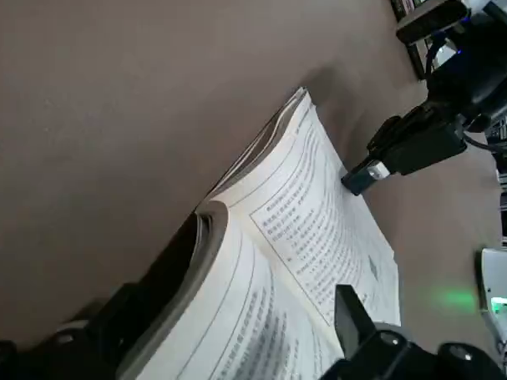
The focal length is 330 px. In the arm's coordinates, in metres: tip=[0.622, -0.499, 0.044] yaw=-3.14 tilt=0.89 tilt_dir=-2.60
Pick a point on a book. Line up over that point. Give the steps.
Book: pixel (278, 235)
Where the gripper would land: (236, 288)
Error right in the picture ≈ 0.056 m
Error up in the picture ≈ 0.033 m
Picture right, in the arm's axes = (cos(yaw), sin(yaw)) = (cos(-3.14), sin(-3.14)) = (-1.000, -0.002)
Picture up, in the arm's axes = (-sin(yaw), cos(yaw)) = (0.002, -1.000)
Move = error right * picture right + error up * picture up = 0.056 * (-1.000, -0.002) + 0.033 * (0.002, -1.000) = (-0.056, -0.033) m
Target = tip + move = (0.622, -0.499) + (-0.056, -0.033) = (0.566, -0.532) m
Length of the move = sqrt((-0.056)^2 + (-0.033)^2) = 0.065 m
Lined up already (within 0.02 m)? 0.065 >= 0.02, so no
